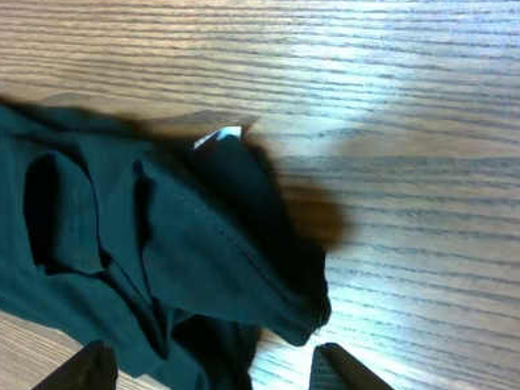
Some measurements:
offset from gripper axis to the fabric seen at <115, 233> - 5.0 centimetres left, 3.1 centimetres down
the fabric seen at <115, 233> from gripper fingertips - 13.2 centimetres
